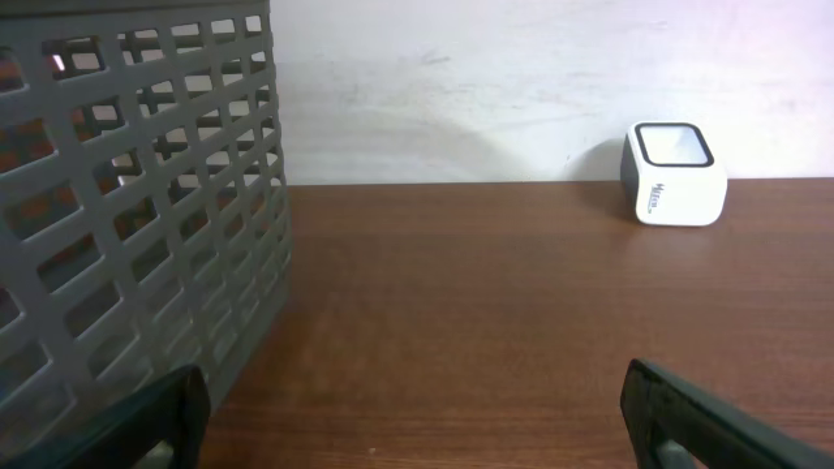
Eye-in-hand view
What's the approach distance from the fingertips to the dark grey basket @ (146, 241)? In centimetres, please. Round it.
9 cm
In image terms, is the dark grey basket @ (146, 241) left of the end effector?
yes
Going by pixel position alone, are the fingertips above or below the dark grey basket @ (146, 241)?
below
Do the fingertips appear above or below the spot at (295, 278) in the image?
below
